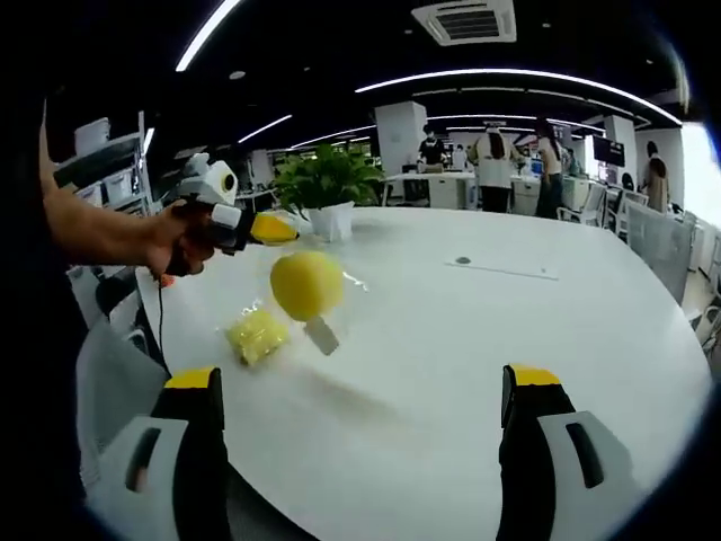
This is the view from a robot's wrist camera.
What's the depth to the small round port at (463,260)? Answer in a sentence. Relative to the camera, the small round port at (463,260) sits at a depth of 55 centimetres.
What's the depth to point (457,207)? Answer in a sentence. Relative to the camera, point (457,207) sits at a depth of 294 centimetres.
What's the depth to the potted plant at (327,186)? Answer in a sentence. Relative to the camera, the potted plant at (327,186) sits at a depth of 68 centimetres.
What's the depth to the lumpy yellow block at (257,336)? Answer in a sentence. Relative to the camera, the lumpy yellow block at (257,336) sits at a depth of 33 centimetres.
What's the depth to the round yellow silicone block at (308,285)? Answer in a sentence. Relative to the camera, the round yellow silicone block at (308,285) sits at a depth of 22 centimetres.
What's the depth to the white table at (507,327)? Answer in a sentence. Relative to the camera, the white table at (507,327) sits at a depth of 32 centimetres.
